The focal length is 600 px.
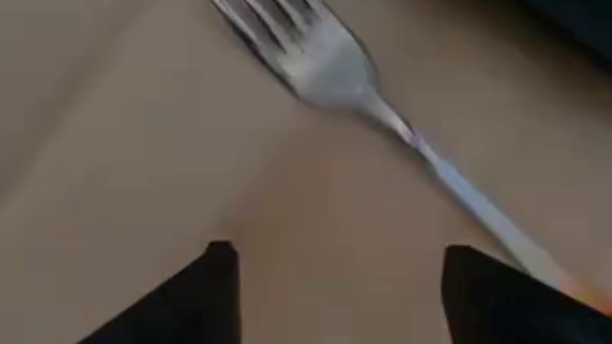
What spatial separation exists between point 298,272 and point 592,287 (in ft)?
0.277

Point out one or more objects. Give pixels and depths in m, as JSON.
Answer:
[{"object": "fork", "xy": [339, 62], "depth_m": 0.158}]

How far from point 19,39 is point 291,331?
4.02 inches

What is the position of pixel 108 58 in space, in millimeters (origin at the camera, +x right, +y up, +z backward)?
(-50, 29, -151)

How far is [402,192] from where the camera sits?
16.3 centimetres

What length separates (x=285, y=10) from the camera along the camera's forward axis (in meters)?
0.155

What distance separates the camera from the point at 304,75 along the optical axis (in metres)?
0.157

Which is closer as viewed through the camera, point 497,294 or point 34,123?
point 497,294

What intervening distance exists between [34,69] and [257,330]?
0.289ft

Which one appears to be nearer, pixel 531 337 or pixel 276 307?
pixel 531 337

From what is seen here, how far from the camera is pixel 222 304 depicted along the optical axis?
0.082m

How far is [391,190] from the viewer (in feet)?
0.534

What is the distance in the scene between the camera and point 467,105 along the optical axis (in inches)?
6.44

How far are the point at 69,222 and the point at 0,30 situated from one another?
0.166ft

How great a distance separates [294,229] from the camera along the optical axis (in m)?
0.160

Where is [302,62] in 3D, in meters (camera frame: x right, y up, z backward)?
(-0.001, 0.028, -0.157)

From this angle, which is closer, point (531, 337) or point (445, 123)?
point (531, 337)

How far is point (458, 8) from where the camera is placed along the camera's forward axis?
0.161 metres
